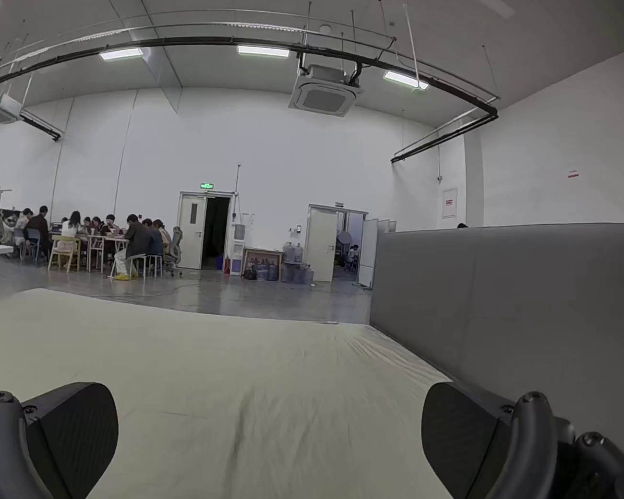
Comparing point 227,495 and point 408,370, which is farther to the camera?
point 408,370

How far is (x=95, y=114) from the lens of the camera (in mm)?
5929

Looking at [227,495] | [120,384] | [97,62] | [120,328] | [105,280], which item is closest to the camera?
[227,495]

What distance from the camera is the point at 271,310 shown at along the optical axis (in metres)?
3.950

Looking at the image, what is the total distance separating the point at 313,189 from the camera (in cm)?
757.6

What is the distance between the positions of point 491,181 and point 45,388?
30.323ft

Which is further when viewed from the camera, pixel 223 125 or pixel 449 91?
pixel 223 125

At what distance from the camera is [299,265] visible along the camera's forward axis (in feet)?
22.279

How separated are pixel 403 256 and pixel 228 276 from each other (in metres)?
5.934

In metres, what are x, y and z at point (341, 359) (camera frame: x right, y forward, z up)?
(0.115, 0.936, -0.392)

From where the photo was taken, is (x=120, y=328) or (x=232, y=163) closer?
(x=120, y=328)

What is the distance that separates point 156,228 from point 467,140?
8731mm

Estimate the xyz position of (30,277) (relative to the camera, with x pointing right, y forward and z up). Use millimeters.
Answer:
(-4557, 2787, -419)

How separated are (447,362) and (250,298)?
401.5cm

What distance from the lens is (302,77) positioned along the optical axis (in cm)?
356.1

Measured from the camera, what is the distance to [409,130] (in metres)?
8.232

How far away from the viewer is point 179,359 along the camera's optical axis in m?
0.729

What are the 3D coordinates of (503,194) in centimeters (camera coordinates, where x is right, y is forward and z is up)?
(548.9, 656.0, 157.2)

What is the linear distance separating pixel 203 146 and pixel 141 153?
1848 millimetres

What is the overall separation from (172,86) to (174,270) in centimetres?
500.4

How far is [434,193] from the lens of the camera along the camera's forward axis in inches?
330.81

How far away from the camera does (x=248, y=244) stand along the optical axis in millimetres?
7162

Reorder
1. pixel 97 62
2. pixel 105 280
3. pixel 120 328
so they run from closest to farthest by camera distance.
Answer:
pixel 120 328 < pixel 105 280 < pixel 97 62
